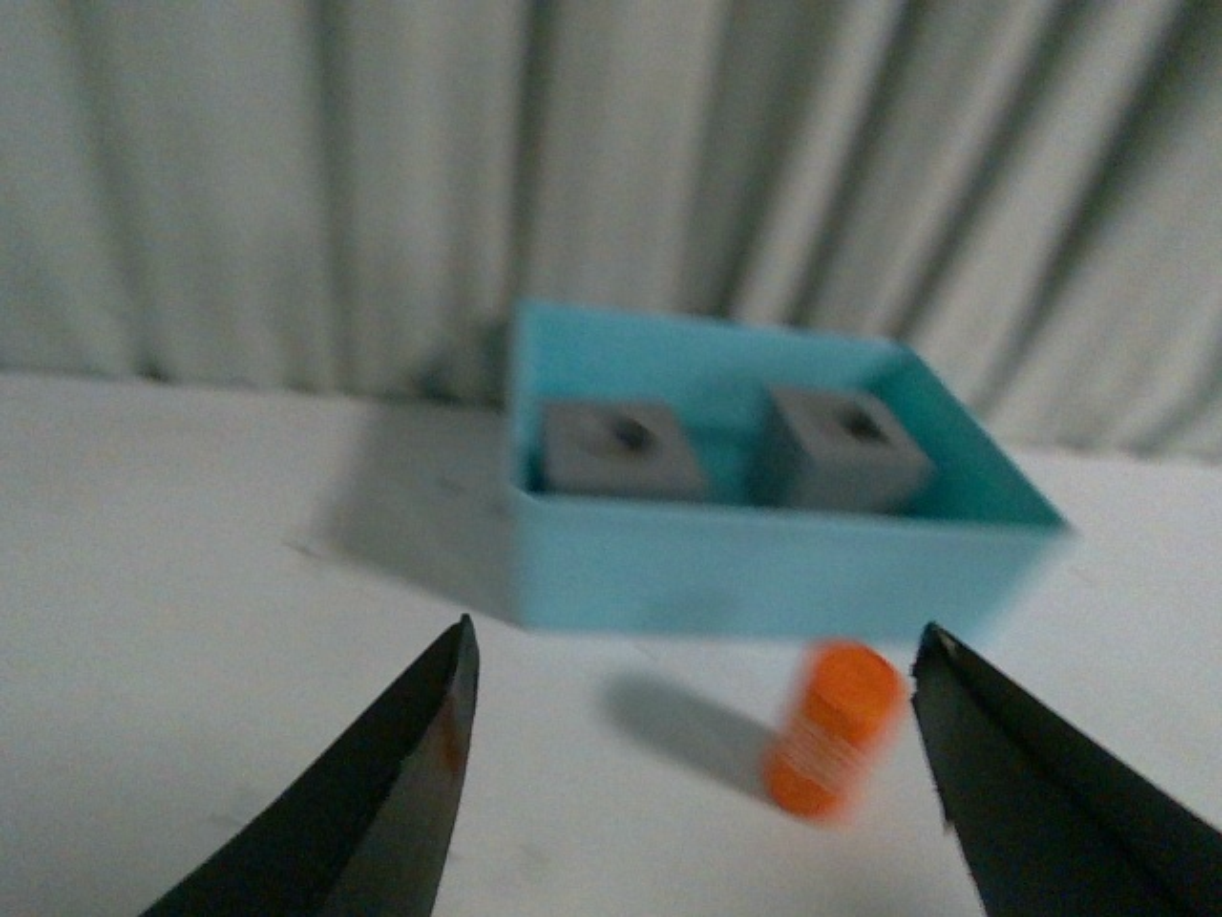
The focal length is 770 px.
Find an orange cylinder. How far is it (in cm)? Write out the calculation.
Pixel: (846, 711)
Edge pixels: (790, 712), (879, 750)
Span in pixels = √((879 - 790)² + (750 - 712)²) = 97 px
Physical span ≈ 4.1 cm
Depth = focal length · physical span / span in pixels = 770 · 4.1 / 97 = 32.5 cm
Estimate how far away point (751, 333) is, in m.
0.580
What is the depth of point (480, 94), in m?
0.474
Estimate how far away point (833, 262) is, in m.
0.576
